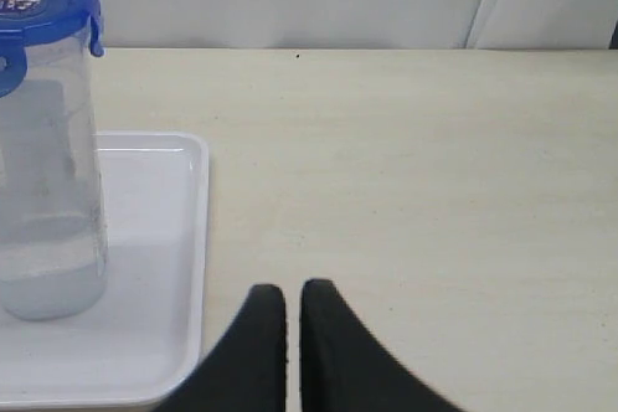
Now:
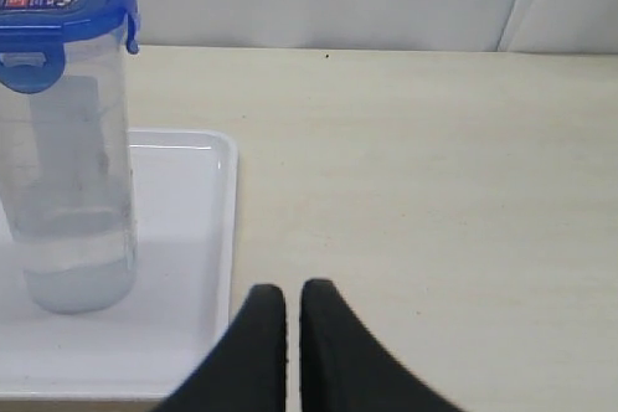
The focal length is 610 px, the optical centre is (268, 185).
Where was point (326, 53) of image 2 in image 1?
[297, 53]
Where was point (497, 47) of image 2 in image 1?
[465, 44]
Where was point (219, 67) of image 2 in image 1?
[189, 69]
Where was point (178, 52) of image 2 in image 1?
[148, 54]
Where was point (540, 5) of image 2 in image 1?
[505, 3]
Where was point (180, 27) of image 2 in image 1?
[150, 29]
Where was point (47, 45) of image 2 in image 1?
[8, 49]
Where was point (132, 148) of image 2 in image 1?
[100, 152]
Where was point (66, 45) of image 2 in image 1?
[27, 49]
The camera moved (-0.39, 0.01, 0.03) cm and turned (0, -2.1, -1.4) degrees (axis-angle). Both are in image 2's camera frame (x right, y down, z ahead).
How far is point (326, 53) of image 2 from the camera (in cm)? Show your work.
In image 1: (297, 53)
Lens distortion: small
Corrected for the turn = (297, 53) rotated by (0, 2.1, 1.4) degrees = (323, 54)
Parallax in x = 323 - 326 = -3 px, too small to triangulate
Estimated depth ≈ 72.8 cm
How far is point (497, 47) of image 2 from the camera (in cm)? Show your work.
In image 1: (465, 44)
Lens distortion: small
Corrected for the turn = (465, 44) rotated by (0, 2.1, 1.4) degrees = (493, 47)
Parallax in x = 493 - 497 = -4 px, too small to triangulate
Estimated depth ≈ 73.5 cm
